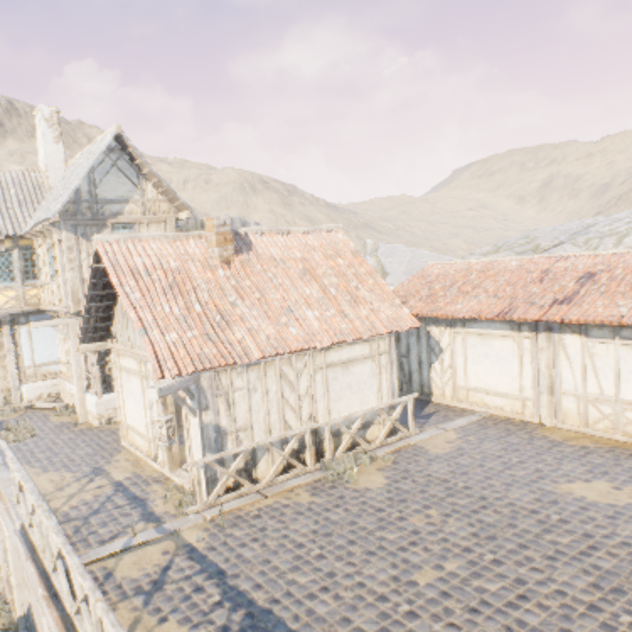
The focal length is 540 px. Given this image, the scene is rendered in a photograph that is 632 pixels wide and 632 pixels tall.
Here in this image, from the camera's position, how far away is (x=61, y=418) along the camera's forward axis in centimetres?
1905

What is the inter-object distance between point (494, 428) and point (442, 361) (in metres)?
3.09

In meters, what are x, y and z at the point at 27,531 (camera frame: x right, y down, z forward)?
(-5.96, 4.46, 10.53)

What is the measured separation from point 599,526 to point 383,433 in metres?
5.37

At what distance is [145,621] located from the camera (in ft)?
25.2

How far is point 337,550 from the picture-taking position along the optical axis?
9.47 meters

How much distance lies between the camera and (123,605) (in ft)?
26.4

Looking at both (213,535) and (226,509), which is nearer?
(213,535)

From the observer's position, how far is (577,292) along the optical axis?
1486 cm

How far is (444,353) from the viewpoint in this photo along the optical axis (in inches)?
700

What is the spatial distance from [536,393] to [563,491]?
4.48 m

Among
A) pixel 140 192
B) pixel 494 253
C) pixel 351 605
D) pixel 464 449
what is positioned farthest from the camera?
pixel 494 253

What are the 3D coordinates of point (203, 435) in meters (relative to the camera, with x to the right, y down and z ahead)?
(-2.45, 2.56, 11.27)

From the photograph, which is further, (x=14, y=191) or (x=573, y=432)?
(x=14, y=191)

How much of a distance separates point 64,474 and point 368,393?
325 inches

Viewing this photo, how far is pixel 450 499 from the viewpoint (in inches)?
442

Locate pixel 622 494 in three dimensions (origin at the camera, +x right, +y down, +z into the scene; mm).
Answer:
(5883, 3489, 11168)

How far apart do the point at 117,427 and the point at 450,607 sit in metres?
13.0

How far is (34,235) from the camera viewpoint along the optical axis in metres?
18.5

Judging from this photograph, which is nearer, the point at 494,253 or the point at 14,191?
the point at 14,191

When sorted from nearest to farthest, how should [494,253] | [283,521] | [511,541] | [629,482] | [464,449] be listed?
[511,541], [283,521], [629,482], [464,449], [494,253]

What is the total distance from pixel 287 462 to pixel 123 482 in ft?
13.4

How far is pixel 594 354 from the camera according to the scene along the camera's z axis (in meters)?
14.3
